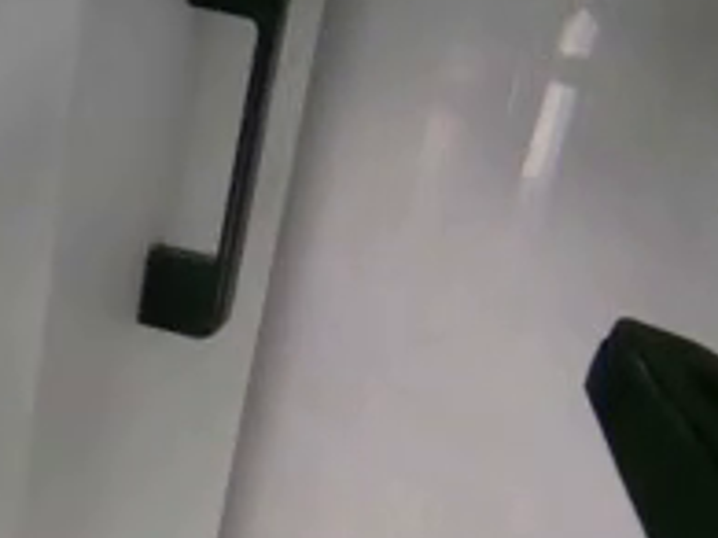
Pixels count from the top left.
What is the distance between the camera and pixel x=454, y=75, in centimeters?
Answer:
47.7 cm
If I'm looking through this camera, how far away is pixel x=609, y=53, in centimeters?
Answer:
45.9 cm
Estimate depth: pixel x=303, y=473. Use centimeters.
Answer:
51.3 cm
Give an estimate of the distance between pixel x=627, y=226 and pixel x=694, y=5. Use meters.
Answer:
0.075 m
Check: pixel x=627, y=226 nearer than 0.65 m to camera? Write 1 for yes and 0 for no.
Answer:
1
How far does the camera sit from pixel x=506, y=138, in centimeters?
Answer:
47.6 cm
